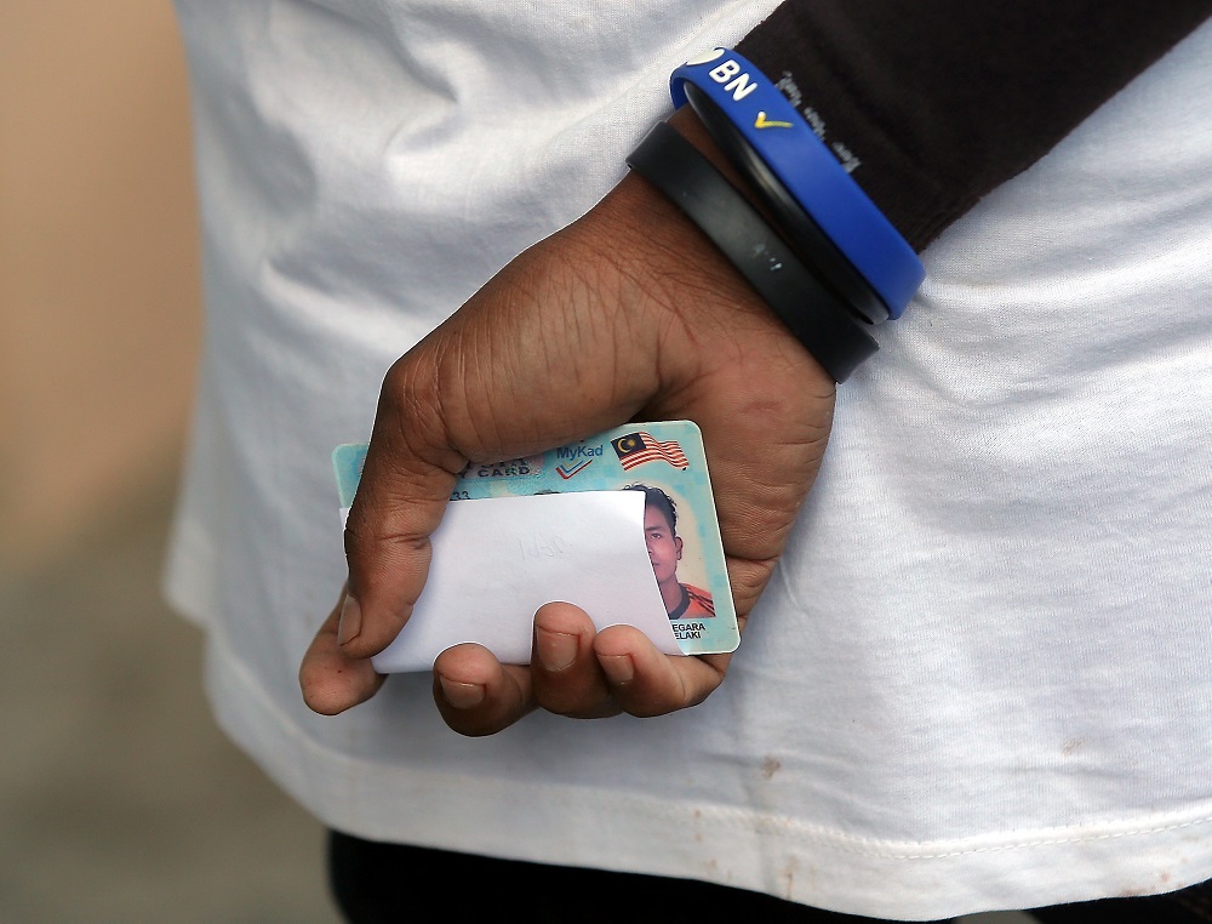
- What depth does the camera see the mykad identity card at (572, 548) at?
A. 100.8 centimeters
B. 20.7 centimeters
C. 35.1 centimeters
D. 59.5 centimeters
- C
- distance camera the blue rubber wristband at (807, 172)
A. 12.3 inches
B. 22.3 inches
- A
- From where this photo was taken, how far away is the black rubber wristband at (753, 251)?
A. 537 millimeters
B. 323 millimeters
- B
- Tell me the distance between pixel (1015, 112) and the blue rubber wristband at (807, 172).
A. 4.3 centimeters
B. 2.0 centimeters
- A
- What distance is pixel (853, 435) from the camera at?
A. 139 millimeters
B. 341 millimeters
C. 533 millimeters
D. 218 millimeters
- B
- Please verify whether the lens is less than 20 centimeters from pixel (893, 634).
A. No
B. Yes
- A
